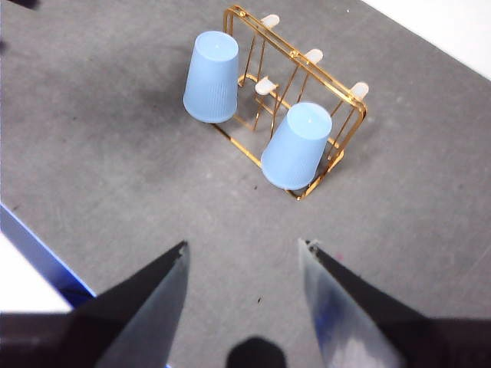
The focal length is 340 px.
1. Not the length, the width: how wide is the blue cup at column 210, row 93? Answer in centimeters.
7
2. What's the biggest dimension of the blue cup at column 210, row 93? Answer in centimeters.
12
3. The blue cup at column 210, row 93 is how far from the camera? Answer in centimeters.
47
